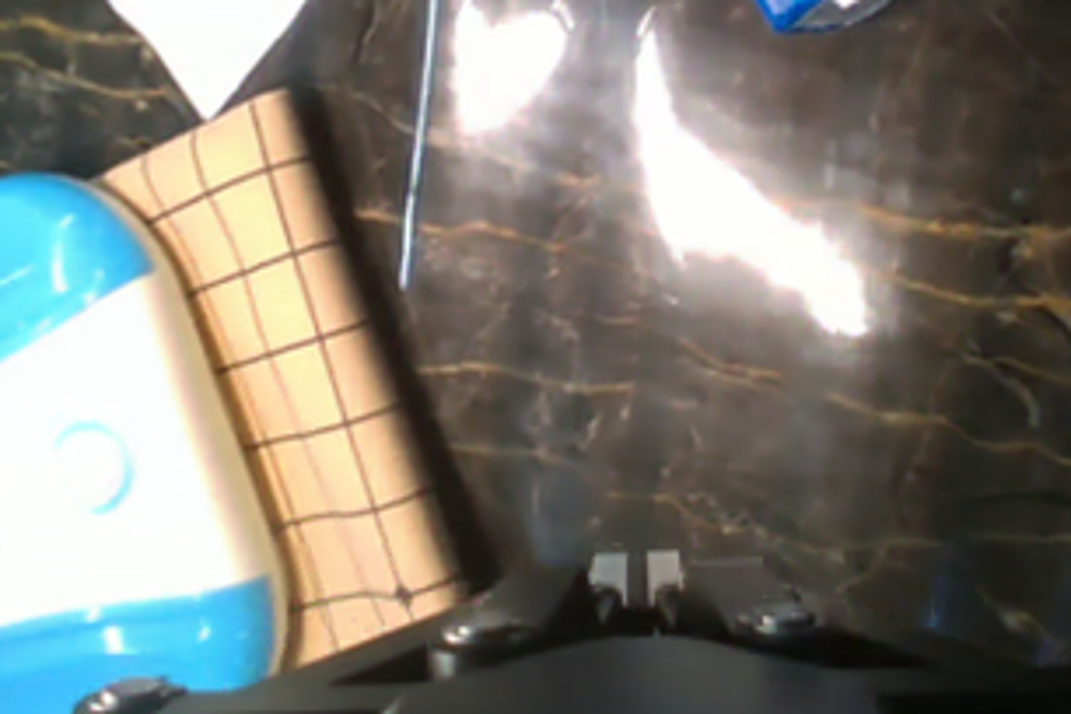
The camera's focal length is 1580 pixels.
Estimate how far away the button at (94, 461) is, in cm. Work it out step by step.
Actual size ≈ 2.5 cm
Endpoints: (94, 425), (94, 512)
Size in the image = 512 − 425 = 87 px
Depth = focal length × actual size / size in the image = 1580 × 2.5 / 87 = 45.4 cm
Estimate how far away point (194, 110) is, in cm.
44.6
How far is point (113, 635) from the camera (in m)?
0.441
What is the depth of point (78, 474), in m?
0.436
